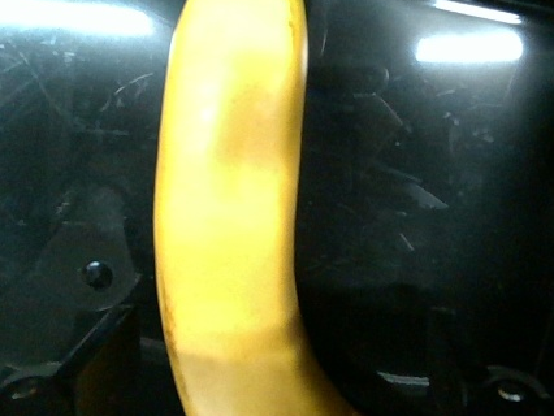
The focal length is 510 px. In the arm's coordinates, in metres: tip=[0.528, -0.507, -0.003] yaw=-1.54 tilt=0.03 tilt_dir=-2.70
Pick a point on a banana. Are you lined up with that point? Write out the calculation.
Banana: pixel (256, 394)
Spot straight below the gripper: (283, 337)
Error right in the image ≈ -0.005 m
Error up in the image ≈ 0.004 m
Image right, in the arm's axes = (cos(yaw), sin(yaw)) = (cos(-1.54), sin(-1.54)) = (0.031, -1.000)
Image up, in the arm's axes = (-sin(yaw), cos(yaw)) = (1.000, 0.031)
Move = error right × image right + error up × image up = -0.005 × (0.031, -1.000) + 0.004 × (1.000, 0.031) = (0.004, 0.005) m
New position = tip + move = (0.528, -0.507) + (0.004, 0.005) = (0.532, -0.502) m
Length of the move = √(0.004² + 0.005²) = 0.006 m
Lined up (within 0.02 m)? 0.006 < 0.02, so yes
